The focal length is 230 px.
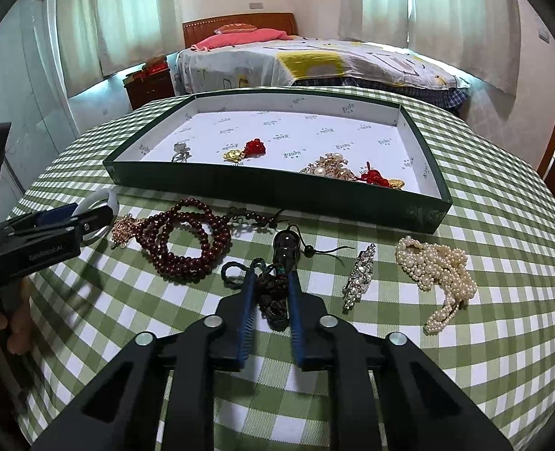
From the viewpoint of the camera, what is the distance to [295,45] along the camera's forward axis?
0.711 metres

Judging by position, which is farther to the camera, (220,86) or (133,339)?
(220,86)

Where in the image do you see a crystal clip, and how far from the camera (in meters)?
(360, 276), 0.125 meters

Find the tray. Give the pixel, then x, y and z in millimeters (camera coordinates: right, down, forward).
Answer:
(272, 192), at (-4, -24, 160)

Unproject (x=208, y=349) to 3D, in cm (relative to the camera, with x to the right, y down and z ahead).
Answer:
(-2.3, 4.1, 6.5)

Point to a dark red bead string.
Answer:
(187, 243)

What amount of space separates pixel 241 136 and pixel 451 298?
0.263 metres

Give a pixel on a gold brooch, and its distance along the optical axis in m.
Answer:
(123,227), 0.161 m

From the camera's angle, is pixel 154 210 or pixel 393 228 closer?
pixel 393 228

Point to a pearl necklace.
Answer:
(436, 269)

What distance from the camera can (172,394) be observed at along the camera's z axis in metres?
0.043

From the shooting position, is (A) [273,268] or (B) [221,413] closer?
(B) [221,413]

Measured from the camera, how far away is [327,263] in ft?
0.453

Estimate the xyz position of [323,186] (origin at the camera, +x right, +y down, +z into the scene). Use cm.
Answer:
(3.0, -2.5, 14.3)

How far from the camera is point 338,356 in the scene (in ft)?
0.198

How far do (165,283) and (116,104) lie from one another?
2633mm

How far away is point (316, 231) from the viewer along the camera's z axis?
15.5cm

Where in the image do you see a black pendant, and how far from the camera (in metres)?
(287, 248), 0.137 metres

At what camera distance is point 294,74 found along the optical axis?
50.8cm

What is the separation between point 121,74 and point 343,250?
8.666 feet

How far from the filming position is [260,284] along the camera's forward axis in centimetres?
12.0

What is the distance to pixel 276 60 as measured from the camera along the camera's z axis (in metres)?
0.473

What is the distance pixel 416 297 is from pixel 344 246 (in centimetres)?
6.0
